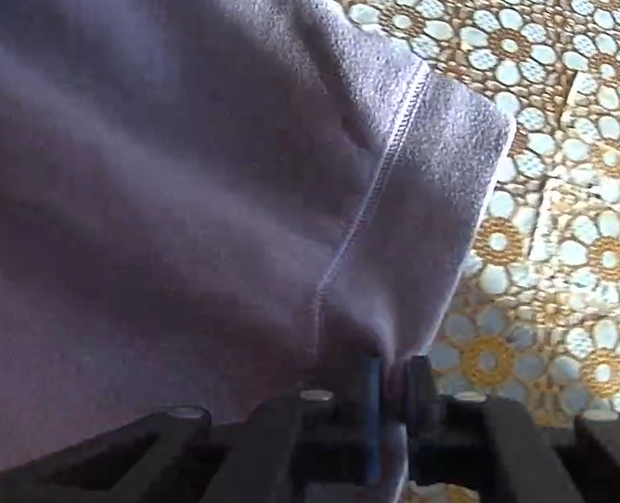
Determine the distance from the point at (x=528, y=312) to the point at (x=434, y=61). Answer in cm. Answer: 11.6
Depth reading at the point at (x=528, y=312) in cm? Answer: 22.2
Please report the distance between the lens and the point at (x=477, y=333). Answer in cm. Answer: 22.0
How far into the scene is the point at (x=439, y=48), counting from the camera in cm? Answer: 25.2
